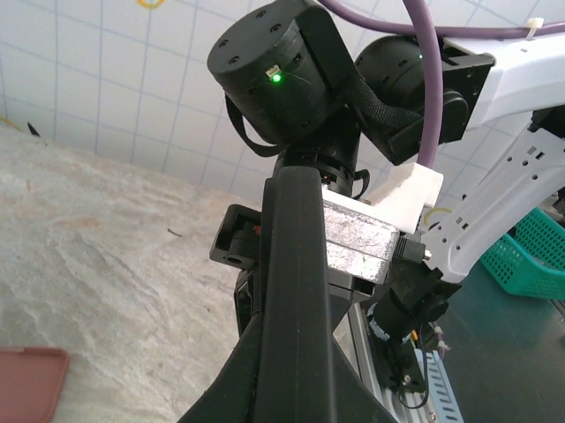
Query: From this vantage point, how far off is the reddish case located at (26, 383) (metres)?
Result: 0.317 metres.
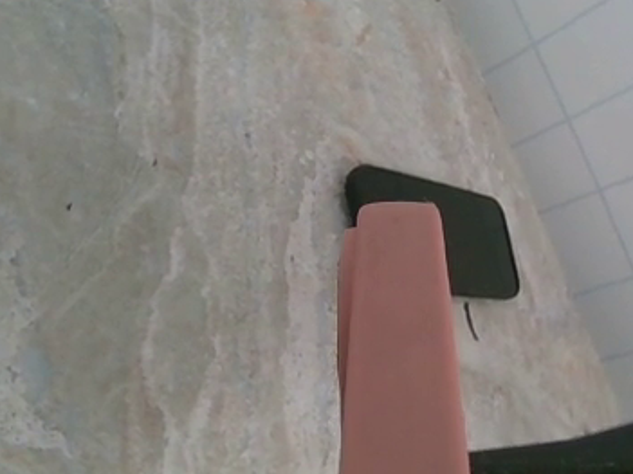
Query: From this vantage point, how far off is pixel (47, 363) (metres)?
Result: 0.265 metres.
